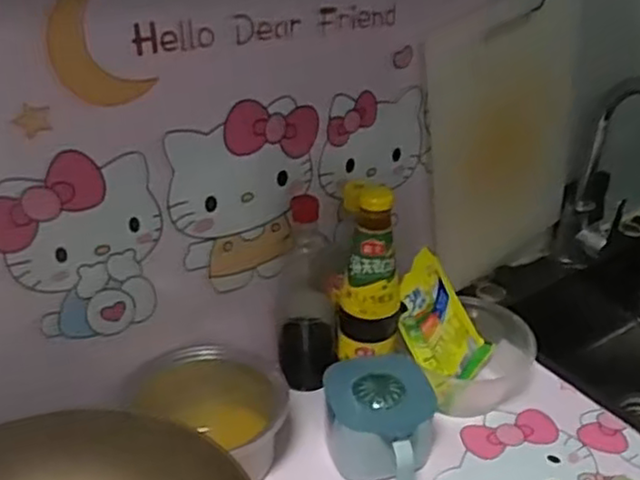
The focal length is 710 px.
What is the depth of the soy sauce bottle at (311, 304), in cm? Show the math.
Edges: (312, 195), (302, 391)
Real size ~ 22.6 cm
Size in the image = sqrt((312 - 302)**2 + (391 - 195)**2) = 196 px
Distance = focal length * real size / size in the image = 710 * 22.6 / 196 = 81.9 cm
